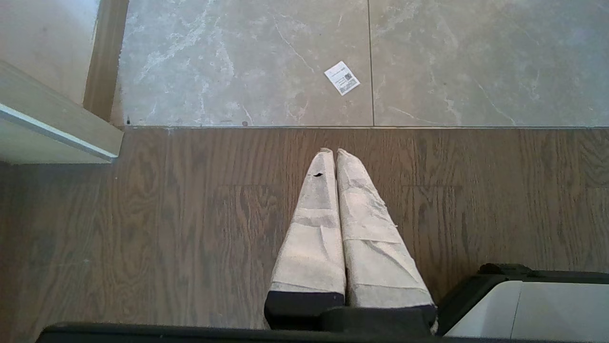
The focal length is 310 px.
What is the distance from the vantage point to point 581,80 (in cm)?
70.4

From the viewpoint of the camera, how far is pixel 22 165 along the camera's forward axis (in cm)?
69.4

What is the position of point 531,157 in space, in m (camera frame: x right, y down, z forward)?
(0.496, -0.041, 0.670)

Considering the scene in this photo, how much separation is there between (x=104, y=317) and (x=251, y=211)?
35.2 cm

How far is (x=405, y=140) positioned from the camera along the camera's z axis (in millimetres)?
687

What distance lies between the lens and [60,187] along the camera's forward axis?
678mm

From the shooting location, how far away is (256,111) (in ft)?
2.328

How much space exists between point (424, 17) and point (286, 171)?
513mm

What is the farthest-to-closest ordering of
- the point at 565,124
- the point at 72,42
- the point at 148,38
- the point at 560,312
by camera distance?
the point at 148,38 > the point at 565,124 > the point at 72,42 > the point at 560,312

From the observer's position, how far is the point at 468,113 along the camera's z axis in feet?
2.282

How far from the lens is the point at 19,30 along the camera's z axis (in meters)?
0.512

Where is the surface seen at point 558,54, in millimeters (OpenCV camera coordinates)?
(599, -289, 721)

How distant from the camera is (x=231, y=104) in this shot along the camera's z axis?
715 millimetres

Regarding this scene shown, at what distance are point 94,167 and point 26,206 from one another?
0.167 meters

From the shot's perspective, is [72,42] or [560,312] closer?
[560,312]

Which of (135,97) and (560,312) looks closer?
(560,312)

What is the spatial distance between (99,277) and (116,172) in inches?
8.76

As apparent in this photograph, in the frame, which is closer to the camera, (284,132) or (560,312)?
(560,312)

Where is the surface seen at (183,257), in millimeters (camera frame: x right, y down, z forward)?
(-248, 166, 634)

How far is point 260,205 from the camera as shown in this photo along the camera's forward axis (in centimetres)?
65.7

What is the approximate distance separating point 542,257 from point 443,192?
0.234 meters

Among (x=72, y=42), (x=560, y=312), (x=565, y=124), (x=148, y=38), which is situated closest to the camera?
(x=560, y=312)

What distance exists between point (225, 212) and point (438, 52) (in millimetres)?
617
